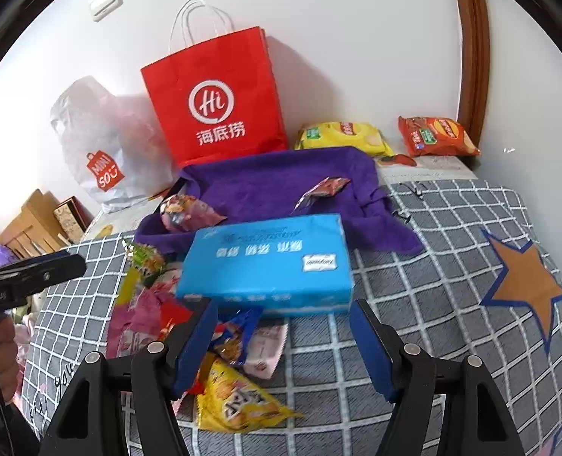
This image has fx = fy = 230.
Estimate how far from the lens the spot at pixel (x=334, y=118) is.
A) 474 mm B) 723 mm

A

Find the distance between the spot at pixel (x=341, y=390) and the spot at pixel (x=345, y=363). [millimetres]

25 mm

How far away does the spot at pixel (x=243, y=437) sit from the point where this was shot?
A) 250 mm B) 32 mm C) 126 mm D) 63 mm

C

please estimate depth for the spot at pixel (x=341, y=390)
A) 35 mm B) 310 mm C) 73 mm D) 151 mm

D

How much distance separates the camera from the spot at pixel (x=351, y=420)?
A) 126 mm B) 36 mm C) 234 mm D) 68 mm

A

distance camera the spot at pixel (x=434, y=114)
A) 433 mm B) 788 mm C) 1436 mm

A

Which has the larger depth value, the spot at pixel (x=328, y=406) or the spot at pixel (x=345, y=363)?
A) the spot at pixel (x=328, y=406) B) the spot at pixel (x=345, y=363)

B

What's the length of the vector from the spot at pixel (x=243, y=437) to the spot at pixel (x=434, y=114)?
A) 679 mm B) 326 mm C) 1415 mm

A

